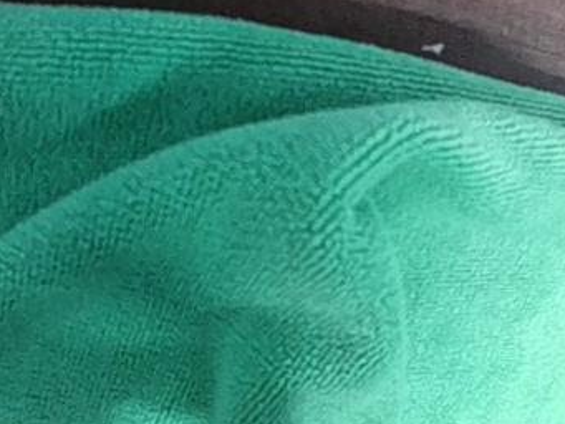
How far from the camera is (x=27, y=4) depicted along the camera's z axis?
3.20 inches

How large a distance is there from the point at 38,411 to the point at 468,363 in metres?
0.10

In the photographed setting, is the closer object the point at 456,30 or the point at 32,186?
the point at 32,186

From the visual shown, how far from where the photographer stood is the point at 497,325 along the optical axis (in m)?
0.13

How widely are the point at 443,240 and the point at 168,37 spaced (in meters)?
0.07

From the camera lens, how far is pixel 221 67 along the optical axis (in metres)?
0.09

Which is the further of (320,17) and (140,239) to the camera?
(320,17)

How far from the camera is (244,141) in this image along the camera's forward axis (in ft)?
0.27

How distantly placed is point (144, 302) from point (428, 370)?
7.2 cm

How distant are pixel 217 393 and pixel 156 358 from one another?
13mm

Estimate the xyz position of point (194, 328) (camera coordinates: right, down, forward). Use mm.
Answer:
(-15, 20, 93)

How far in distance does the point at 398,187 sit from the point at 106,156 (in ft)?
0.17

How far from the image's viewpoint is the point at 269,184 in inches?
3.19

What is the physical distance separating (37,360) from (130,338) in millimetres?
17

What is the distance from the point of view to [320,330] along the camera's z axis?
0.09 m

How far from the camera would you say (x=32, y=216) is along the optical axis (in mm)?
91

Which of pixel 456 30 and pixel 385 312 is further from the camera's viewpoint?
pixel 456 30

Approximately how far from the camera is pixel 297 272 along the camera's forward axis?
0.285 feet

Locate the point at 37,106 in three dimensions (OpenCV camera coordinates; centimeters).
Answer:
(-3.9, -1.7, 8.2)

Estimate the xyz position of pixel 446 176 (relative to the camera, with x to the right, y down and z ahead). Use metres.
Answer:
(0.029, -0.006, 0.096)

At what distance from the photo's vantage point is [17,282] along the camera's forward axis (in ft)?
0.27
